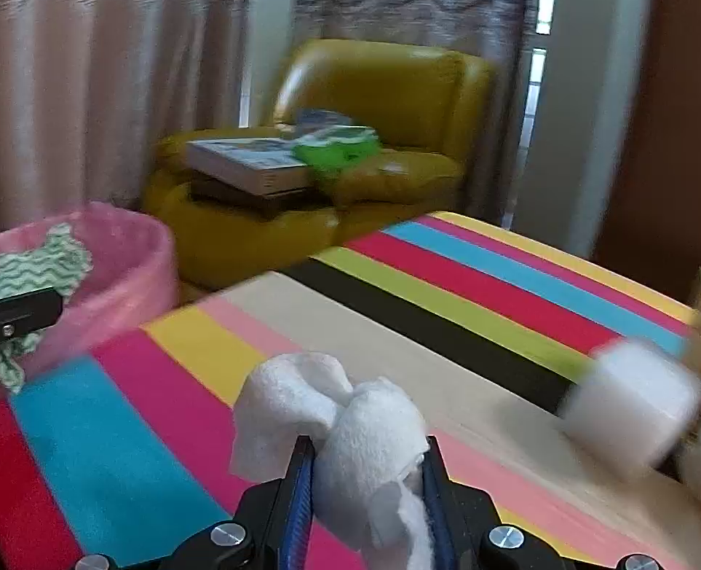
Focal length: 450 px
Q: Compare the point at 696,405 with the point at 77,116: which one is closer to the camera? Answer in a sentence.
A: That's the point at 696,405.
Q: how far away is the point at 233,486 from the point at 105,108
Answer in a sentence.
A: It's about 55.9 inches.
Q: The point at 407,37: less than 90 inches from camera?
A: yes
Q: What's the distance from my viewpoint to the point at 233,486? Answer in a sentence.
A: It's roughly 7.5 inches from the lens.
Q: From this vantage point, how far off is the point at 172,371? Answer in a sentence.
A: That's 10.2 inches.
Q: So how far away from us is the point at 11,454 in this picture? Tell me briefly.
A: About 7.1 inches.
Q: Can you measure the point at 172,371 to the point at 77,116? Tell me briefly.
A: Straight line: 47.4 inches.
